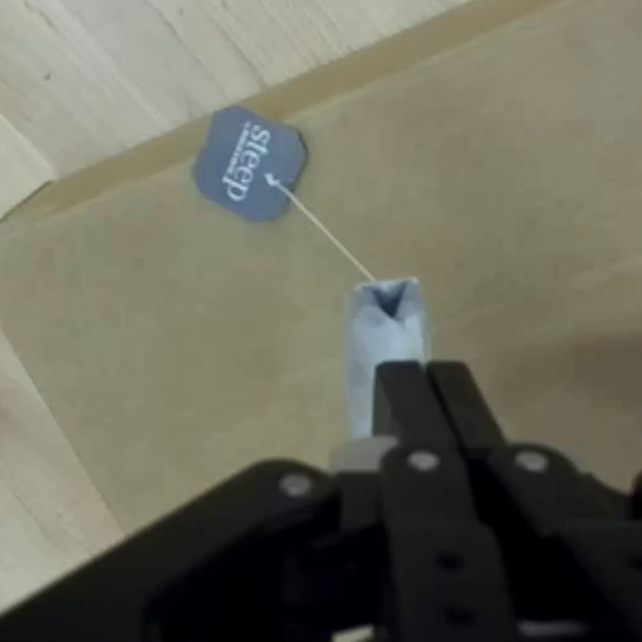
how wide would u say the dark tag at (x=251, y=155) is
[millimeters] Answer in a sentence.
The true width of the dark tag at (x=251, y=155) is 27 millimeters.
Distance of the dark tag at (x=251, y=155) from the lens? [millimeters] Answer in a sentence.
The dark tag at (x=251, y=155) appears at a camera distance of 254 millimeters.
